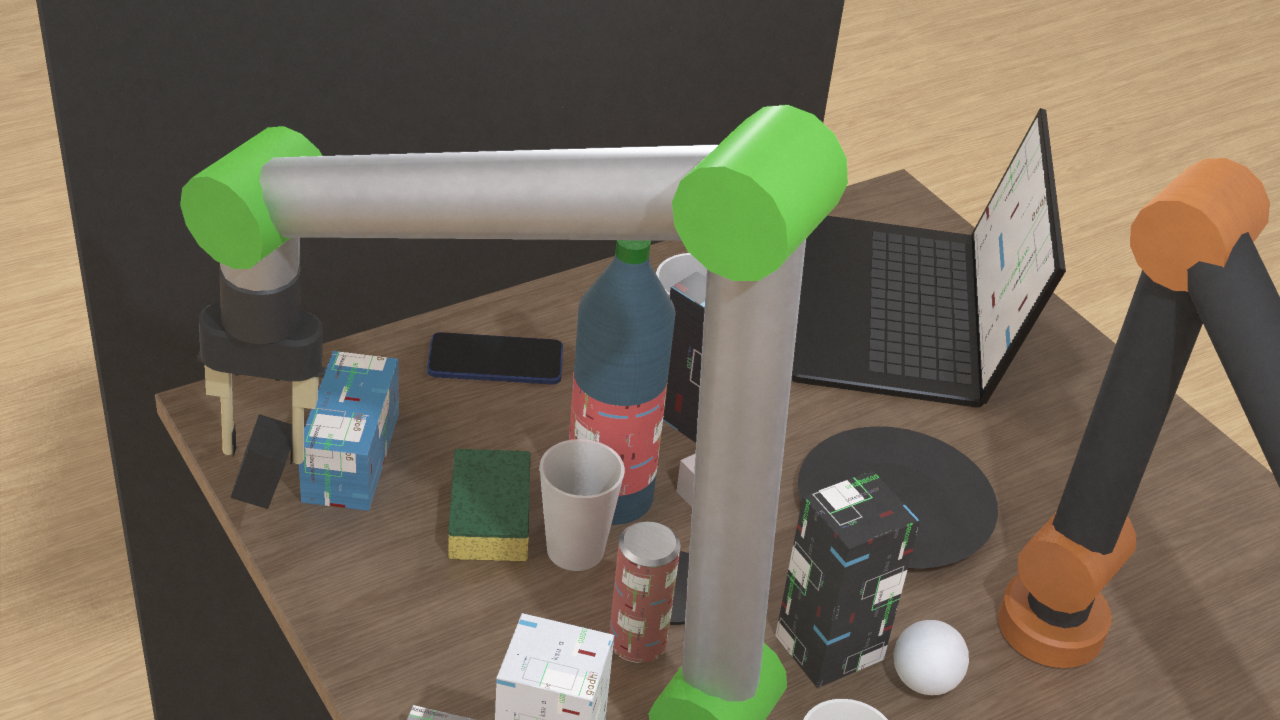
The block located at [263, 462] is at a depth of 1.50 m.
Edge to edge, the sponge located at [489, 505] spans 0.07 m.
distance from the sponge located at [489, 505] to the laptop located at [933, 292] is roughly 0.63 m
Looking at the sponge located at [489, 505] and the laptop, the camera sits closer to the sponge.
